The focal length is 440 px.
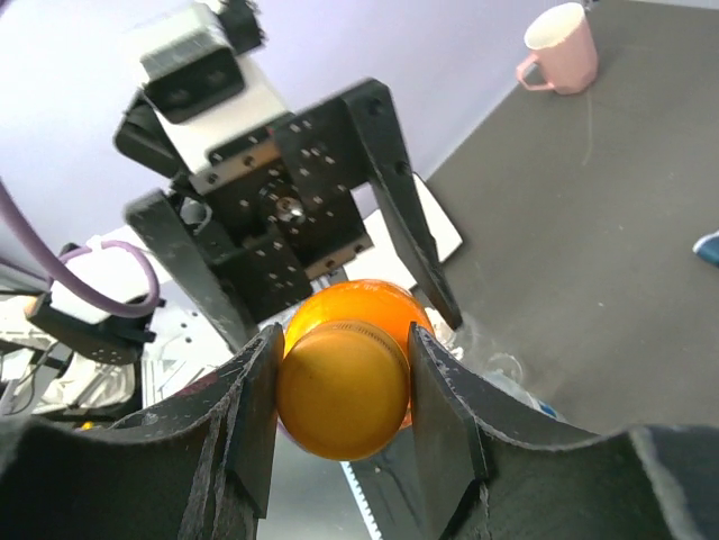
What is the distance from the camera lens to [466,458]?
0.248ft

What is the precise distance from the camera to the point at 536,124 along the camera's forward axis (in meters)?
0.721

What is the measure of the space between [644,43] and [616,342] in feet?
1.567

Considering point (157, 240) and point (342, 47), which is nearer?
point (157, 240)

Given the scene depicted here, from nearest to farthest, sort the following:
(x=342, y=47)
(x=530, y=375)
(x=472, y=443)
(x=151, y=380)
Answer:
1. (x=472, y=443)
2. (x=530, y=375)
3. (x=342, y=47)
4. (x=151, y=380)

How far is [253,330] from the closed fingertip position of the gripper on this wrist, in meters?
0.087

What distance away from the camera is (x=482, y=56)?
2.612ft

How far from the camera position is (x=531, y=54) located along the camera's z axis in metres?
0.648

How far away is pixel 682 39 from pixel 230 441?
813mm

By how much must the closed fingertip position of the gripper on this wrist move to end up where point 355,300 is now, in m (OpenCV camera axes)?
(0.002, -0.011, 0.007)

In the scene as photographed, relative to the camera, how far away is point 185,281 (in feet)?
0.682

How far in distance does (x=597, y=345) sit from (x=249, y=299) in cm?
43.2

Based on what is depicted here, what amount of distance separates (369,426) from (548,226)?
0.575m

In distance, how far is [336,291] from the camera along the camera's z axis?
6.43 inches

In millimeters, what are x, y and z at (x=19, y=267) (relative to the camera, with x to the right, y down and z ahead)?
(-533, -10, 682)

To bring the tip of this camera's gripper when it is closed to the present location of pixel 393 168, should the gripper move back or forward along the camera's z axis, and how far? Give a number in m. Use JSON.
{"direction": "forward", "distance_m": 0.067}

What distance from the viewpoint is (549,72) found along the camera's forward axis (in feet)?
2.178

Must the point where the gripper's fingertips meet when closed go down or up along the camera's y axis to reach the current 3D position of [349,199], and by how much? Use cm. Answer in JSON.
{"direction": "up", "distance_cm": 6.2}

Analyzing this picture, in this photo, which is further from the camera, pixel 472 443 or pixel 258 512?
pixel 258 512

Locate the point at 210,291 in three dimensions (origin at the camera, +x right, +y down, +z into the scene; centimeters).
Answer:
(-7.1, 0.9, 20.9)

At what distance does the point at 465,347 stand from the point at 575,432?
56.6cm

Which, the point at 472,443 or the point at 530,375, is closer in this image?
the point at 472,443

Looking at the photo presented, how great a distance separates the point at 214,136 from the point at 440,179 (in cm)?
63.9

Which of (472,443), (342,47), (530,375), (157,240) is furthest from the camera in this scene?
(342,47)

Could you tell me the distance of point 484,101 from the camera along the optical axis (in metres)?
0.850

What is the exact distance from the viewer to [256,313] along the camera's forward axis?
0.256m

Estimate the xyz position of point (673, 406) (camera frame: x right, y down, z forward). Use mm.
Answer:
(316, 134, 438)
